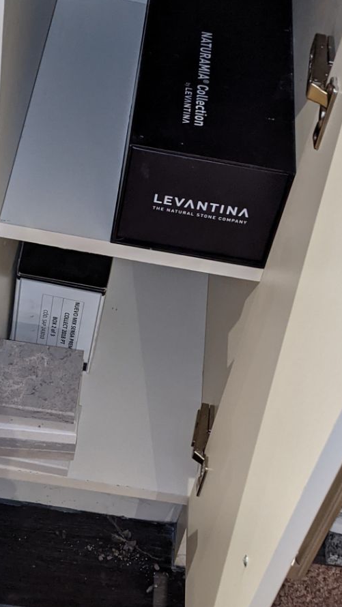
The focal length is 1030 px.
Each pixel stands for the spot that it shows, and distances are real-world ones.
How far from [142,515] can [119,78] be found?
1.78 feet

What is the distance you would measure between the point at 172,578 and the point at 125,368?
10.5 inches

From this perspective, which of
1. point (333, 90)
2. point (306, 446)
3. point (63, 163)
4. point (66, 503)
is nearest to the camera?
point (306, 446)

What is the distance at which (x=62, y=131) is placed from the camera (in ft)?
3.71

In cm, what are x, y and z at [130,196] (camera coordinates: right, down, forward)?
(-4, -10, 97)

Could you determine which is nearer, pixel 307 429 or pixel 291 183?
pixel 307 429

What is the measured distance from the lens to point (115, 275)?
1.42 meters

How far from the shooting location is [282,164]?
951mm

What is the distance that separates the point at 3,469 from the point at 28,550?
0.13 m

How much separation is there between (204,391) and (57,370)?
0.65 feet

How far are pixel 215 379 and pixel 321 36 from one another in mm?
449

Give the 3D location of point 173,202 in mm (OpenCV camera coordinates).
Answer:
(2, -95, 973)

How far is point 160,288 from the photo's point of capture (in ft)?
4.62

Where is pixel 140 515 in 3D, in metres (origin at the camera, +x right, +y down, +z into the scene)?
(-0.04, 0.27, 1.31)

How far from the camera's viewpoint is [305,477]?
65 centimetres

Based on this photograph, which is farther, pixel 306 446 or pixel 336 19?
pixel 336 19

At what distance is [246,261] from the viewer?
101cm

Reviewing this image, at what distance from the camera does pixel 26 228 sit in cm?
99

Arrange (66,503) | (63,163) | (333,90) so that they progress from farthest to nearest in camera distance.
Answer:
(66,503) > (63,163) > (333,90)

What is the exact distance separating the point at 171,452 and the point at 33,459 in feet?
0.54

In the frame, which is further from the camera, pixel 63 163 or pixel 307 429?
pixel 63 163

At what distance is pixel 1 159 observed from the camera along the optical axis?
0.96 m

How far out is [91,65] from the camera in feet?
4.03
